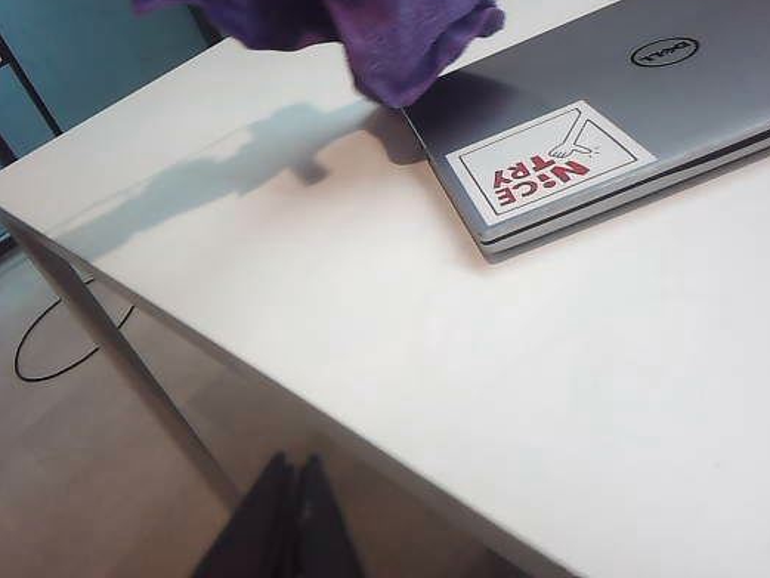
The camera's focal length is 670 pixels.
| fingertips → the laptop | 390 millimeters. |
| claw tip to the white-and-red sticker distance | 323 millimeters. |
